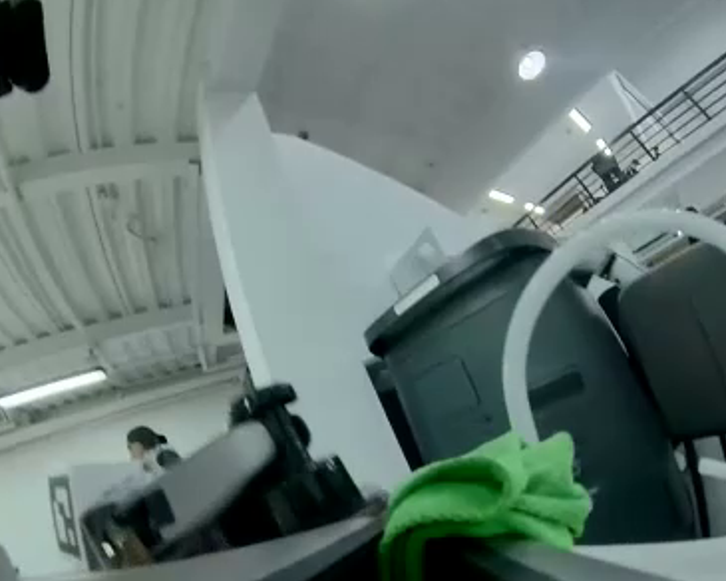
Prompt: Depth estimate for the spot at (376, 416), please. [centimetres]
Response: That's 68.5 centimetres.

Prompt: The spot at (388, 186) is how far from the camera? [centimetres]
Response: Around 300.0 centimetres.

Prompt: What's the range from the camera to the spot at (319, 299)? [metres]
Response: About 0.819 metres.

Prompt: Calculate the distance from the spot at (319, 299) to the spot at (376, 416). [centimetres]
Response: It's about 34.3 centimetres.

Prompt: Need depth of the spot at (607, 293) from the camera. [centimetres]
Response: It's roughly 54.9 centimetres from the lens.

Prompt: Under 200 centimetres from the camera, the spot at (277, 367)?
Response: yes

